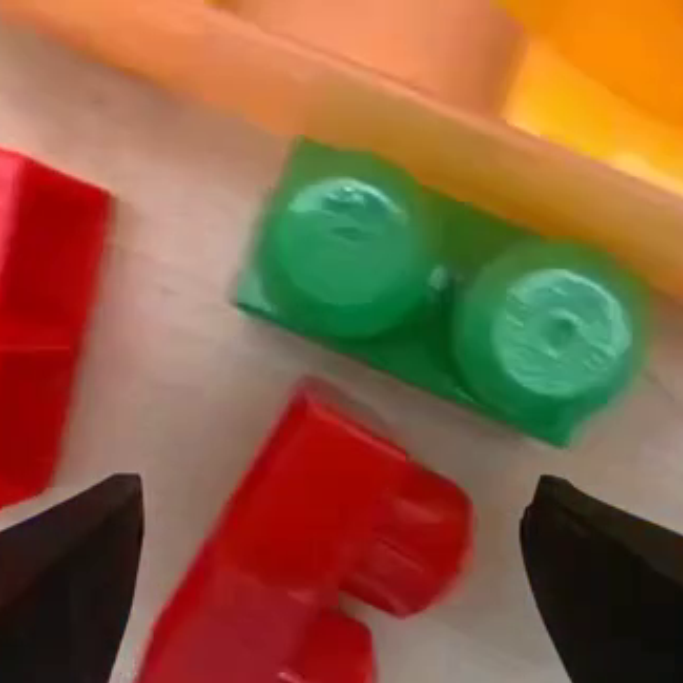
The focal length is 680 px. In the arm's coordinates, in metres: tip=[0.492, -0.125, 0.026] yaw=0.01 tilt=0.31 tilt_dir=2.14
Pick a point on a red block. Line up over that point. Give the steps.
Red block: pixel (303, 568)
Where the gripper would land: (339, 489)
Error right in the image ≈ -0.006 m
Error up in the image ≈ -0.014 m
Image right, in the arm's axes = (cos(yaw), sin(yaw)) = (cos(0.01), sin(0.01)) = (1.000, 0.010)
Image up, in the arm's axes = (-sin(yaw), cos(yaw)) = (-0.010, 1.000)
Move = error right · image right + error up · image up = -0.006 · (1.000, 0.010) + (-0.014) · (-0.010, 1.000) = (-0.006, -0.014) m
Target = tip + move = (0.492, -0.125) + (-0.006, -0.014) = (0.486, -0.139) m
Length of the move = √((-0.006)² + (-0.014)²) = 0.015 m
Lined up before the move (within 0.02 m)? 0.015 < 0.02, so yes
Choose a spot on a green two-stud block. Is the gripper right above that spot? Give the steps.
Green two-stud block: pixel (450, 284)
Where the gripper would land: (339, 489)
Error right in the image ≈ 0.018 m
Error up in the image ≈ 0.034 m
Image right, in the arm's axes = (cos(yaw), sin(yaw)) = (cos(0.01), sin(0.01)) = (1.000, 0.010)
Image up, in the arm's axes = (-sin(yaw), cos(yaw)) = (-0.010, 1.000)
Move = error right · image right + error up · image up = 0.018 · (1.000, 0.010) + 0.034 · (-0.010, 1.000) = (0.018, 0.034) m
Target = tip + move = (0.492, -0.125) + (0.018, 0.034) = (0.510, -0.091) m
Length of the move = √(0.018² + 0.034²) = 0.038 m
Lined up (within 0.02 m)? 0.038 ≥ 0.02, so no
